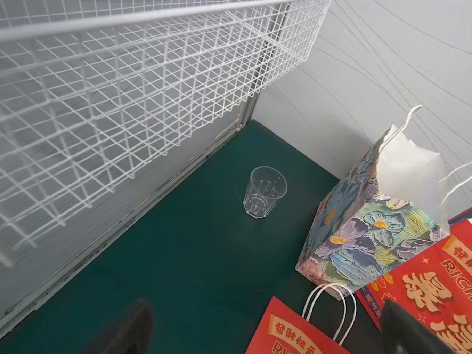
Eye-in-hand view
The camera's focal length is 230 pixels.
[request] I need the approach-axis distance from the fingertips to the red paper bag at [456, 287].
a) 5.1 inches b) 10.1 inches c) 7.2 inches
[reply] c)
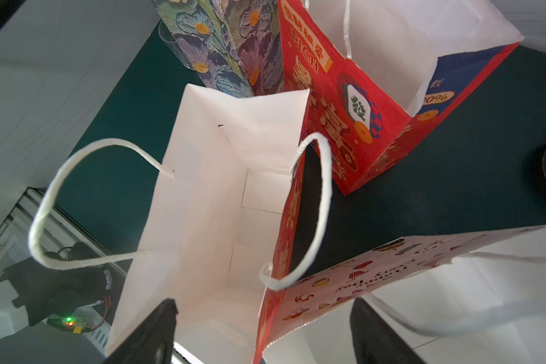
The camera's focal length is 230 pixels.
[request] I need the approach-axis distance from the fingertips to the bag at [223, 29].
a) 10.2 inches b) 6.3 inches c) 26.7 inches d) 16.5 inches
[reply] a)
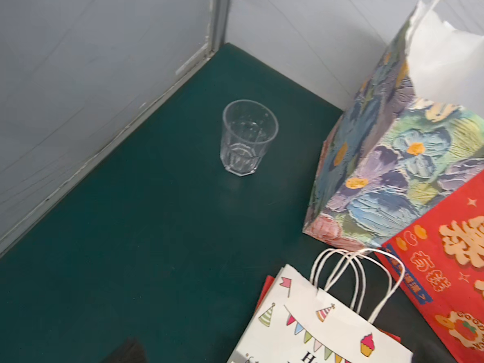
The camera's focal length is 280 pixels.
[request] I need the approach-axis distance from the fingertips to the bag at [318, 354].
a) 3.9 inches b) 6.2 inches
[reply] b)
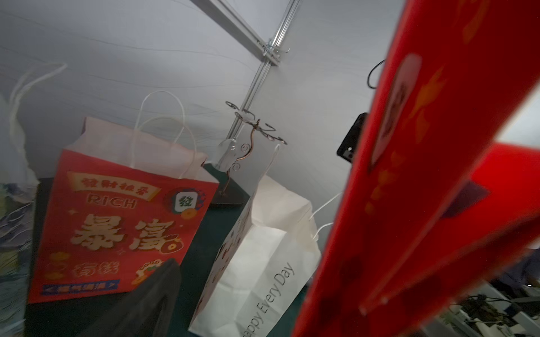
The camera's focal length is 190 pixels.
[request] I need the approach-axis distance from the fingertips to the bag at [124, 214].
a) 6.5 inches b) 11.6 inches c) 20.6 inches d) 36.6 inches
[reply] a)
